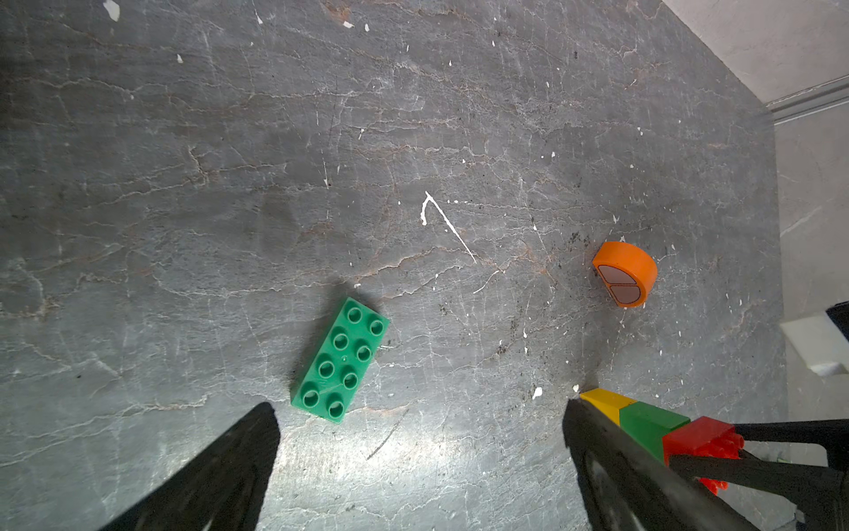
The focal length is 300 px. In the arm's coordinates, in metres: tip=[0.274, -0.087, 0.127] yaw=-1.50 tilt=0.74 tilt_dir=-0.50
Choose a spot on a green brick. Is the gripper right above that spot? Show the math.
Green brick: at (323, 395)
Where the gripper would land: (353, 364)
Error right in the picture ≈ -0.018 m
Error up in the picture ≈ -0.015 m
Picture right, in the arm's axes = (cos(yaw), sin(yaw)) = (cos(-1.50), sin(-1.50)) = (0.071, -0.997)
Picture up, in the arm's axes = (-sin(yaw), cos(yaw)) = (0.997, 0.071)
Move = error right * picture right + error up * picture up = -0.018 * (0.071, -0.997) + (-0.015) * (0.997, 0.071) = (-0.016, 0.017) m
Target = tip + move = (0.274, -0.087) + (-0.016, 0.017) = (0.258, -0.070) m
Length of the move = sqrt((-0.016)^2 + 0.017^2) = 0.023 m
Lined up (within 0.02 m)? 0.023 >= 0.02, so no
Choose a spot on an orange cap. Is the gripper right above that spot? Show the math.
Orange cap: at (626, 268)
Where the gripper would land: (353, 364)
Error right in the picture ≈ 0.264 m
Error up in the picture ≈ 0.064 m
Picture right, in the arm's axes = (cos(yaw), sin(yaw)) = (cos(-1.50), sin(-1.50)) = (0.071, -0.997)
Picture up, in the arm's axes = (-sin(yaw), cos(yaw)) = (0.997, 0.071)
Move = error right * picture right + error up * picture up = 0.264 * (0.071, -0.997) + 0.064 * (0.997, 0.071) = (0.083, -0.259) m
Target = tip + move = (0.274, -0.087) + (0.083, -0.259) = (0.357, -0.346) m
Length of the move = sqrt(0.083^2 + (-0.259)^2) = 0.272 m
Lined up (within 0.02 m)? 0.272 >= 0.02, so no
